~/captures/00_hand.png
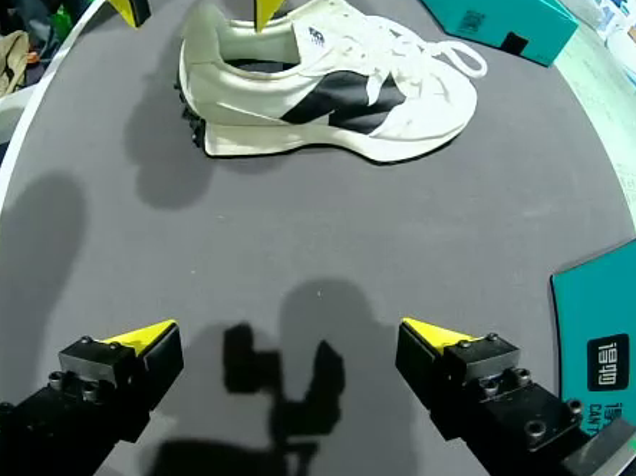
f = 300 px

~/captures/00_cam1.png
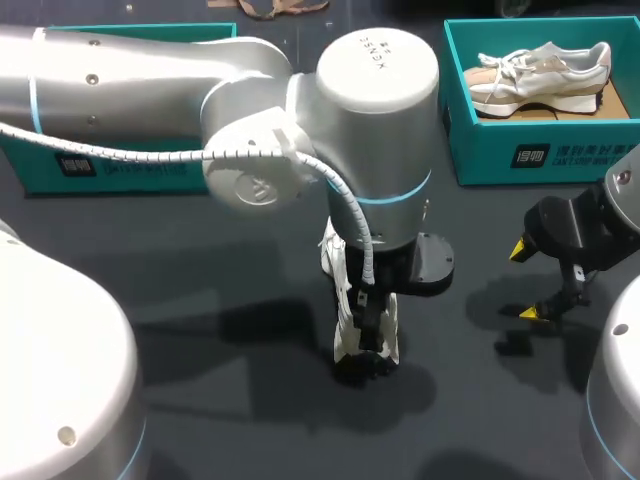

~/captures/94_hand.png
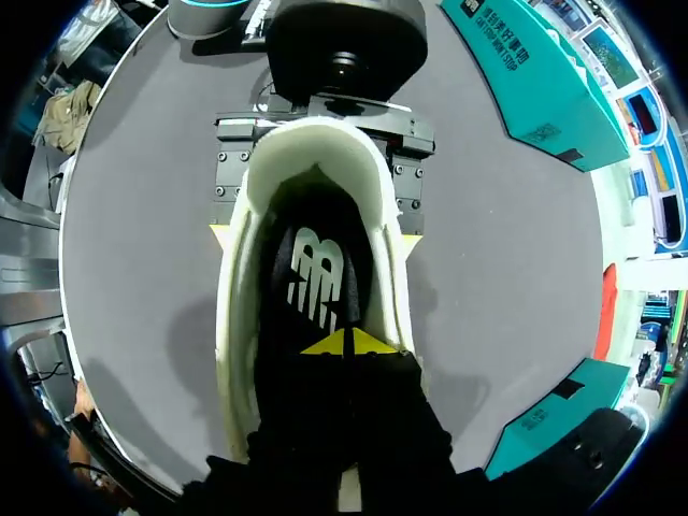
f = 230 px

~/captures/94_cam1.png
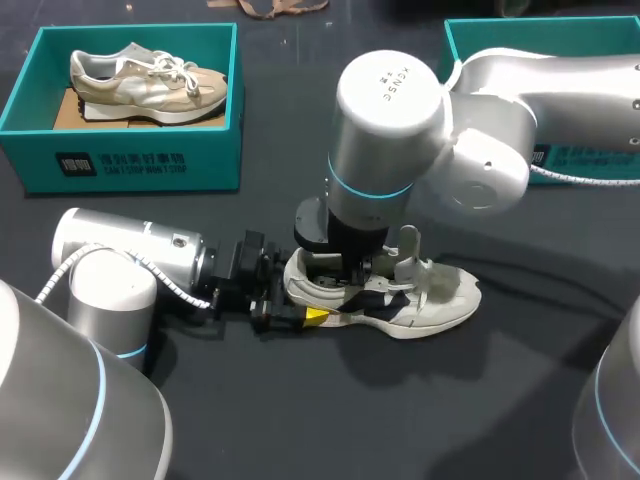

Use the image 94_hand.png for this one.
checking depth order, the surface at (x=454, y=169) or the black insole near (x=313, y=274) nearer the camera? the black insole near (x=313, y=274)
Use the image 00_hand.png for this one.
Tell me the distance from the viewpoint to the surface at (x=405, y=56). about 0.216 meters
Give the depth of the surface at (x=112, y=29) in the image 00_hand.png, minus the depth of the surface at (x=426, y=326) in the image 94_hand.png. 0.133 meters
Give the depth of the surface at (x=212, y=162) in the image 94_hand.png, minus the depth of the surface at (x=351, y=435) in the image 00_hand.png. -0.039 meters
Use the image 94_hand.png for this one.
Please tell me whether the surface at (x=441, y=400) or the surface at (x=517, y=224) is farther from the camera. the surface at (x=517, y=224)
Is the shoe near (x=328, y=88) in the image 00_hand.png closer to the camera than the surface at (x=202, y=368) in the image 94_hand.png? no
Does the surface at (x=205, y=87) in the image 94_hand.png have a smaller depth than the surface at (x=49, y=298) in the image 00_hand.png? yes
